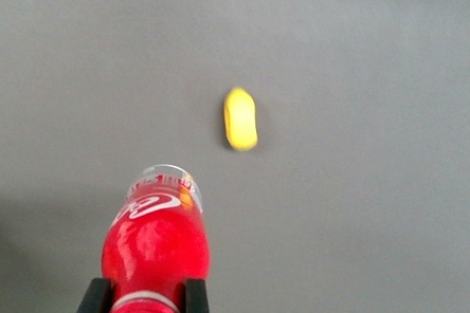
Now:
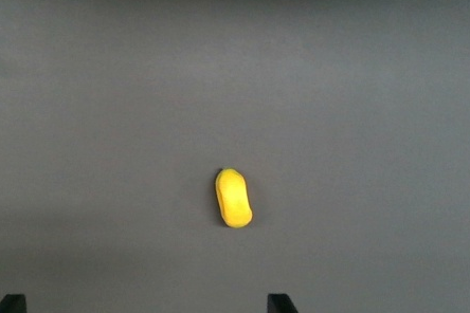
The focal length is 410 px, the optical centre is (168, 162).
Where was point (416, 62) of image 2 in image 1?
[444, 7]
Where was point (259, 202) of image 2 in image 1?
[266, 127]
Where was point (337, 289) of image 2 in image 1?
[330, 228]
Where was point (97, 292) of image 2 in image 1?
[96, 198]
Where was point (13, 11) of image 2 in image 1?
out of view
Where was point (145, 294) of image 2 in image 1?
hidden
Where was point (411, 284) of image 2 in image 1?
[404, 234]
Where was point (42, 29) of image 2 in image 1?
out of view
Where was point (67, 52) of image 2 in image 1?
out of view
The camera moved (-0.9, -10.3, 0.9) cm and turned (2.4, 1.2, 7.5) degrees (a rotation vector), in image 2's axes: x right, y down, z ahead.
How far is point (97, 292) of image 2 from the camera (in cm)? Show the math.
Match in image 1: (96, 198)
Lens distortion: small
Without the rotation = (96, 198) rotated by (-2.4, -1.2, -7.5) degrees = (93, 225)
Disparity in y = 225 - 292 = -67 px
Pixels from centre = 225 - 162 = 63 px
Depth = (focal length * move down - pixels from centre * move ahead) / disparity = (410 * (-10.3) - 63 * 0.9) / (-67) = (-4223 - 56.7) / (-67) = -4279.7 / (-67) = 63.9 cm
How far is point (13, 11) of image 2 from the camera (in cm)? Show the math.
Match in image 1: out of view, so can't triangulate
Depth by eye ~ 57.0 cm
